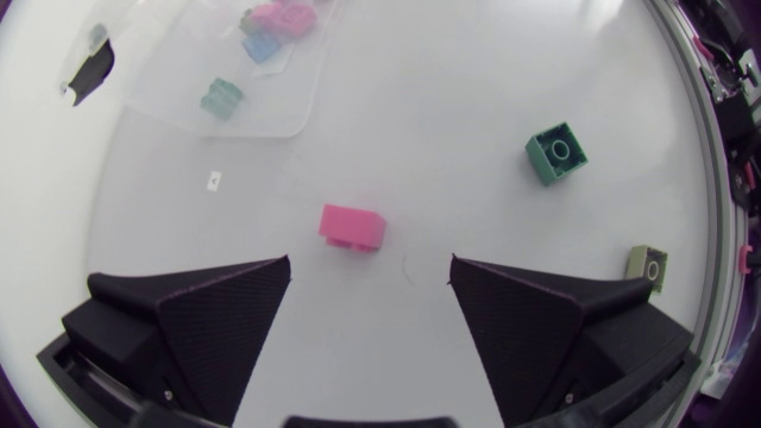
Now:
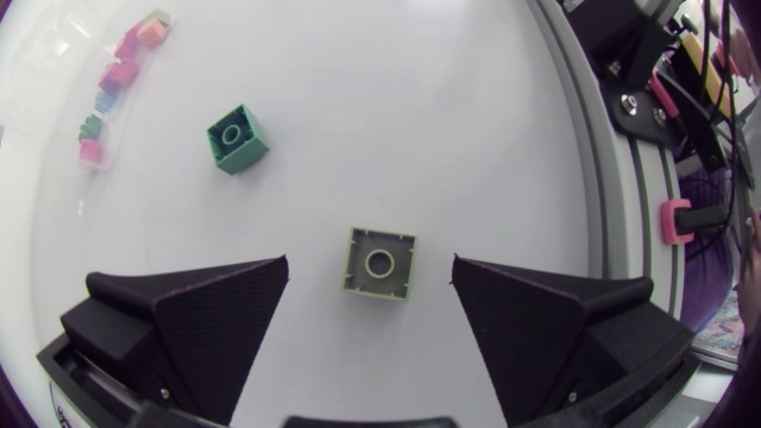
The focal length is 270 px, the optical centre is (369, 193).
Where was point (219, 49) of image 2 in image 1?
[465, 34]
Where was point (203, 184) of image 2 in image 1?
[503, 188]
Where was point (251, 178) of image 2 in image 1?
[557, 192]
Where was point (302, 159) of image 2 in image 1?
[595, 183]
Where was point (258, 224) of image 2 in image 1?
[567, 235]
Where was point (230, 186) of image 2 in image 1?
[536, 195]
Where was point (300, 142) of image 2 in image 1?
[591, 166]
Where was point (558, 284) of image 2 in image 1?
on the gripper
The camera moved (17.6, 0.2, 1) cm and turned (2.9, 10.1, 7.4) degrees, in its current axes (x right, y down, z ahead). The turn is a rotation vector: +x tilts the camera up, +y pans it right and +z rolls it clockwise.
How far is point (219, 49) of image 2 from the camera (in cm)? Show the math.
In image 1: (465, 34)
Lens distortion: too large to triangulate
Estimated depth ≈ 20.6 cm
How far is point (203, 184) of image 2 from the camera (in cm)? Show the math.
In image 1: (503, 188)
Lens distortion: too large to triangulate
Estimated depth ≈ 16.7 cm
